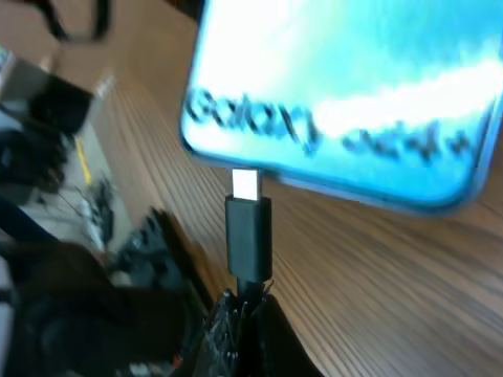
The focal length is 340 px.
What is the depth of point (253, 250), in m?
0.088
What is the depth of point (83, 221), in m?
2.498
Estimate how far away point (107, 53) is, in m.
0.662
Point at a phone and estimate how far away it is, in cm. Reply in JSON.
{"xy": [346, 95], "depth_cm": 7.5}
